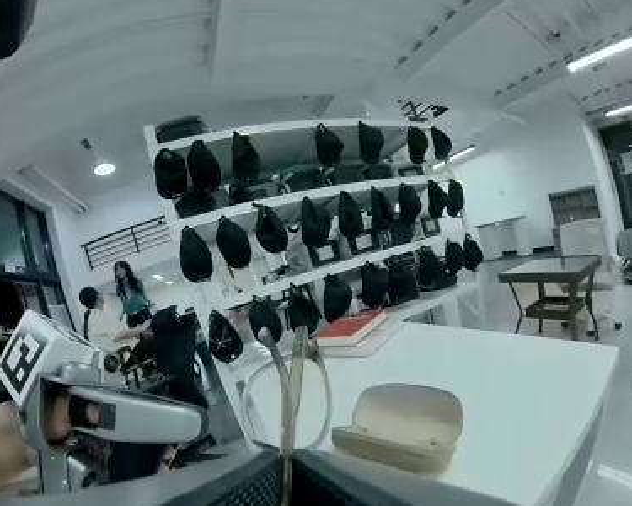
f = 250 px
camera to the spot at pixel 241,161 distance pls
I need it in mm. 1219 mm.
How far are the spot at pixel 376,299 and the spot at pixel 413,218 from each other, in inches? 24.2 in.
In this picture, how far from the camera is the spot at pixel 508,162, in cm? 408.7 cm.
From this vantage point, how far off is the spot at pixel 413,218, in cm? 164.3 cm.
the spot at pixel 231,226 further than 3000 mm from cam No.
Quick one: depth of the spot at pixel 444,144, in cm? 183.0 cm.
